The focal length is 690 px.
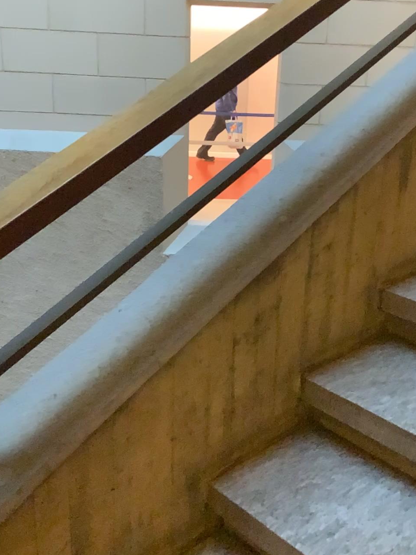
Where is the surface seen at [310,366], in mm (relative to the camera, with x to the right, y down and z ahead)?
(262, 227, 1756)

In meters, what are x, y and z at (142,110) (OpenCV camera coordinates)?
(-0.13, -0.32, 1.30)

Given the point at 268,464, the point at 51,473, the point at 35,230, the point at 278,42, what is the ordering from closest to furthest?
the point at 35,230 < the point at 51,473 < the point at 278,42 < the point at 268,464

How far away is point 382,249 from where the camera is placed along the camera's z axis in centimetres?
185

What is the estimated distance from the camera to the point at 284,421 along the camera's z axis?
1.75 meters

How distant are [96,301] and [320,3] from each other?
829 mm

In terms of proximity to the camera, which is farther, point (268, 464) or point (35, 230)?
point (268, 464)

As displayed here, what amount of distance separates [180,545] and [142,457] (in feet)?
0.95

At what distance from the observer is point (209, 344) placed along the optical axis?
4.88ft

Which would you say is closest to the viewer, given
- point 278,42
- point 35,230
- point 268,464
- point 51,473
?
point 35,230

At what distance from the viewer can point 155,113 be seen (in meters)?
1.31

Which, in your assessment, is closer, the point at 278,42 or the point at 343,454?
the point at 278,42

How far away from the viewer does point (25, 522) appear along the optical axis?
4.20 feet

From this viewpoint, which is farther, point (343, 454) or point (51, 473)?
point (343, 454)

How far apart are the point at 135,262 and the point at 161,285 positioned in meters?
0.08

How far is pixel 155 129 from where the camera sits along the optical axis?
130cm

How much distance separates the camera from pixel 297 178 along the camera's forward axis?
1.73 meters

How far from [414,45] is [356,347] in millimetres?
970

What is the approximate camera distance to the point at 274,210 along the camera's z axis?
1644 millimetres

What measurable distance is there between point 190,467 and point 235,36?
96 centimetres

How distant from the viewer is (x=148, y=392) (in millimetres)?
1406

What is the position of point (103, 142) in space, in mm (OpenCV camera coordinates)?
(-191, -245, 1249)

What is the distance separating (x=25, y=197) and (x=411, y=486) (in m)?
1.05
